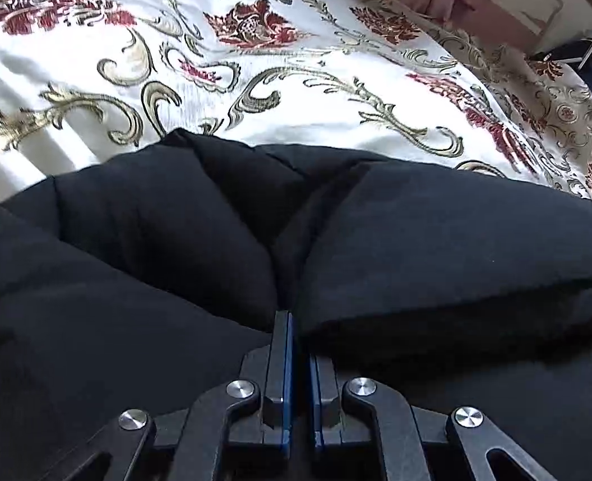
Estimate the camera's range to pixel (x=491, y=11). In m, please.
0.754 m
Give me the range from the camera to pixel (x=384, y=400). In m, please.
0.077 m
Distance from pixel (x=324, y=369) to pixel (x=227, y=162)? In m, please.
0.096 m
